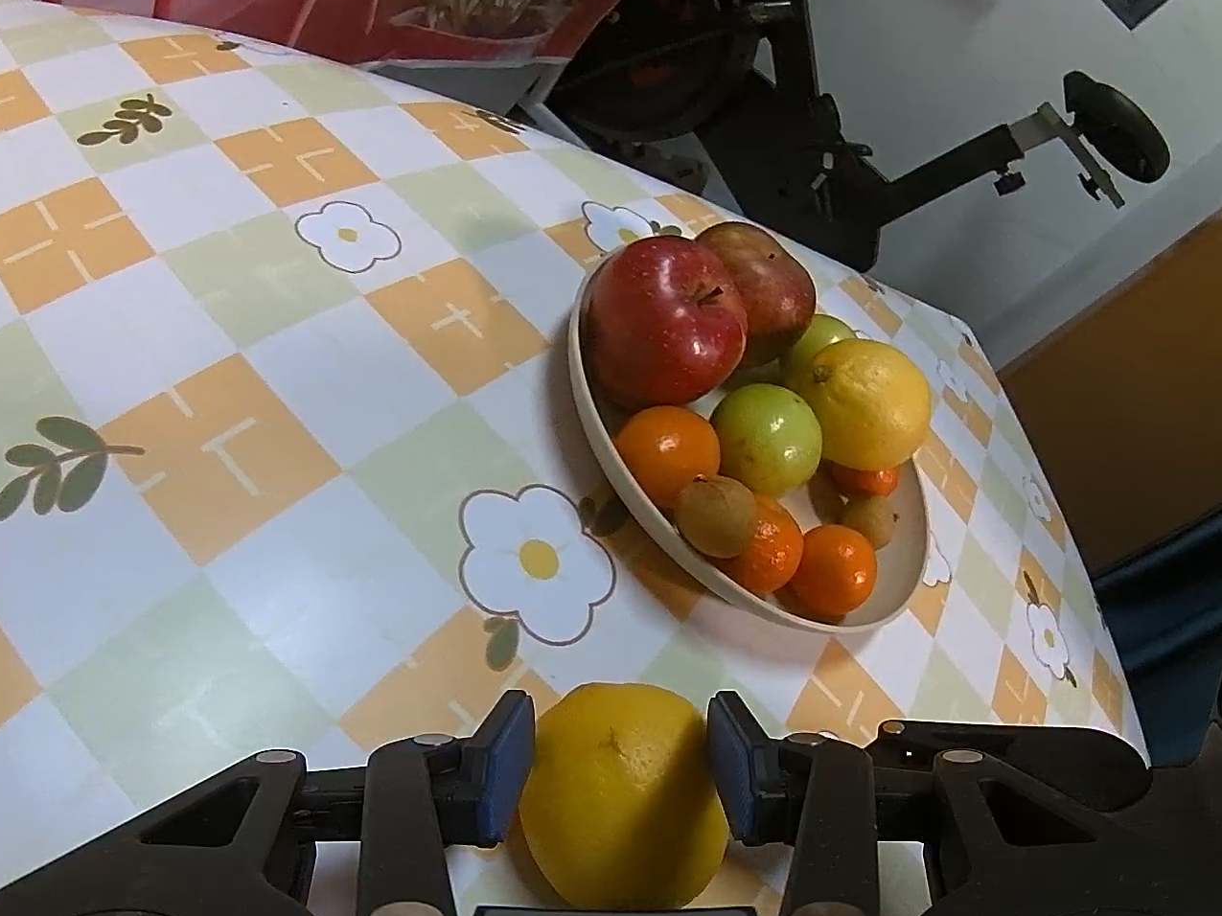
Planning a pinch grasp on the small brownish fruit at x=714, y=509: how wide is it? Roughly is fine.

about 3 cm

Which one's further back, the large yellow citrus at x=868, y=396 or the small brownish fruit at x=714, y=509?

the large yellow citrus

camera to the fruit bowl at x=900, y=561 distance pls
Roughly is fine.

about 32 cm

